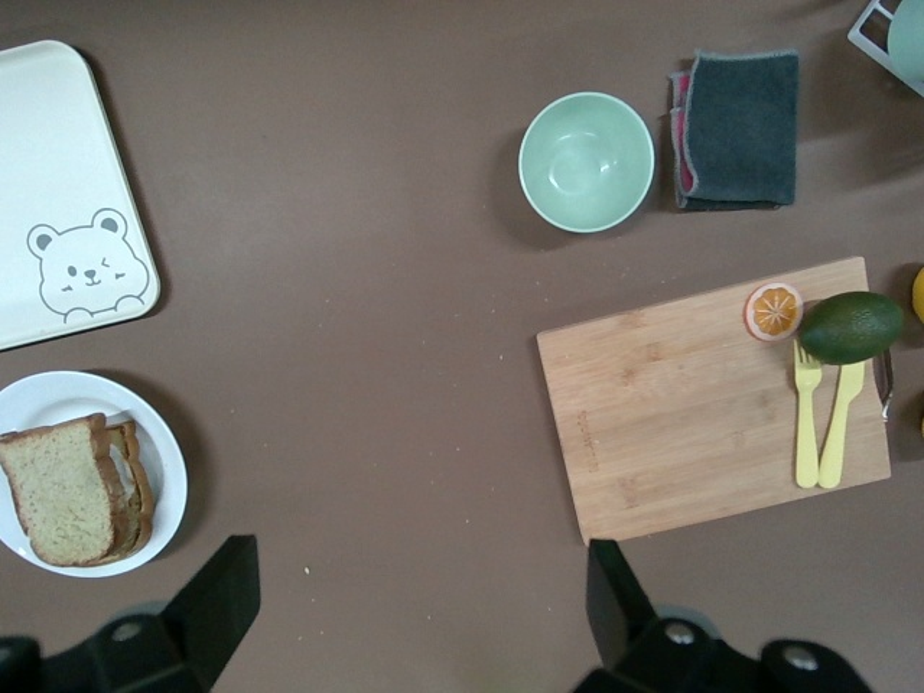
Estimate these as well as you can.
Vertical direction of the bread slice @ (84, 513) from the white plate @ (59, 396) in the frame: down
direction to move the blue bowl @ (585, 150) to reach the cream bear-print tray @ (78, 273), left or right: left
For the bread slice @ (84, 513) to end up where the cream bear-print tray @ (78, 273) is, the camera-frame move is 2.3 centimetres left, 23.8 centimetres up and 2.4 centimetres forward.
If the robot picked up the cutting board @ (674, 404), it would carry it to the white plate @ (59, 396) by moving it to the left in the frame.
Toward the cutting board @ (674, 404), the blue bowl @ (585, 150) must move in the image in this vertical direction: down.
